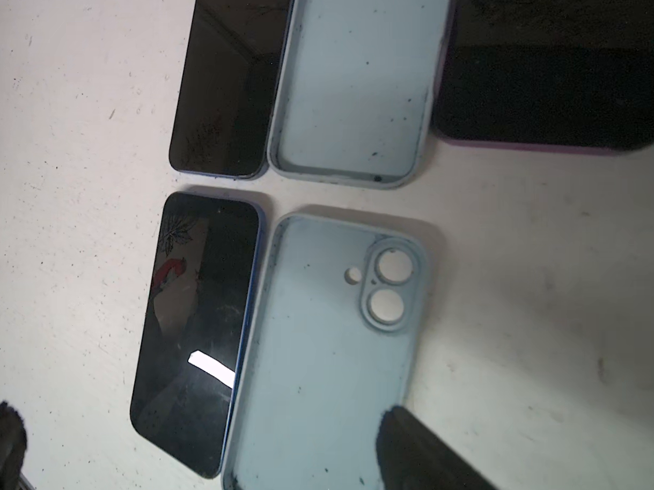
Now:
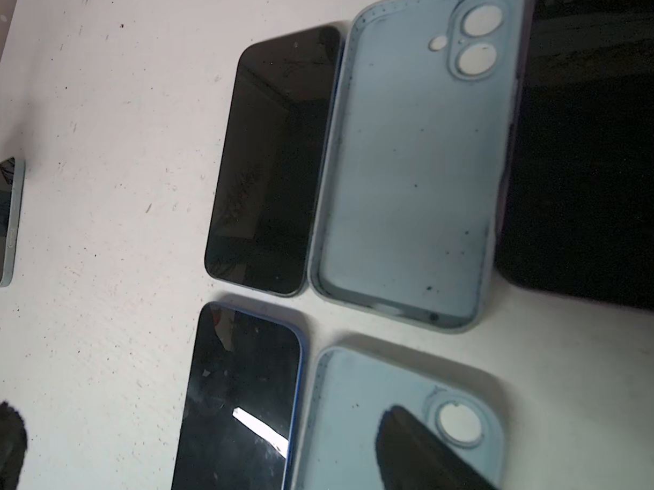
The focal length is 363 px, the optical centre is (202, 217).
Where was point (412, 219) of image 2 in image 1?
[363, 94]
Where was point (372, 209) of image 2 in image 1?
[327, 89]
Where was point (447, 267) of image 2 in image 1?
[391, 133]
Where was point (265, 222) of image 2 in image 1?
[228, 111]
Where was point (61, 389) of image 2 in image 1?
[25, 301]
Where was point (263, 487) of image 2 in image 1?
[222, 348]
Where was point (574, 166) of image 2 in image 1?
[501, 29]
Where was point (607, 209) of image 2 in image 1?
[524, 64]
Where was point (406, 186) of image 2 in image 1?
[359, 64]
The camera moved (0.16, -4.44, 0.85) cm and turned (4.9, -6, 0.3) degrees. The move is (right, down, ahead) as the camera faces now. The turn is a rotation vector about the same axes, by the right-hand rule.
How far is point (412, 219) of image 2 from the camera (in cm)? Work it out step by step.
Same point in image 1: (363, 94)
Lens distortion: small, but non-square pixels can throw off triangulation
Depth: about 17.0 cm
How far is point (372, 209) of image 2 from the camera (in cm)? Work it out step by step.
Same point in image 1: (327, 89)
Lens distortion: small, but non-square pixels can throw off triangulation
Depth: about 18.2 cm
